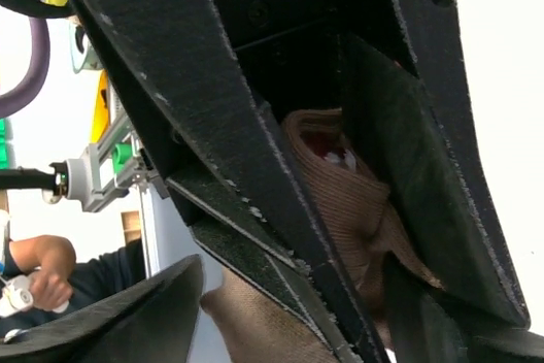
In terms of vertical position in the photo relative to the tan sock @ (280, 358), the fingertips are further up.
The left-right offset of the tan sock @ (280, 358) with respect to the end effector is 0.002 m to the left.
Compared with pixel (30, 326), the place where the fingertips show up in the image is higher.
